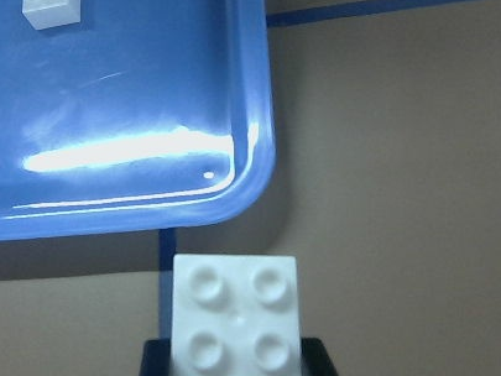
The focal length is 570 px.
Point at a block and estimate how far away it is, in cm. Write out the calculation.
Position in the image: (235, 332)
Edge pixels: (173, 320), (298, 320)
Size in pixels = 298 - 173 = 125 px
Real size ≈ 3.1 cm
Depth = focal length × real size / size in pixels = 570 × 3.1 / 125 = 14.1 cm
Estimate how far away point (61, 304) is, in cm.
31.0
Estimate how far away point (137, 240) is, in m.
0.313
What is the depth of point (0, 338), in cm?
31.2
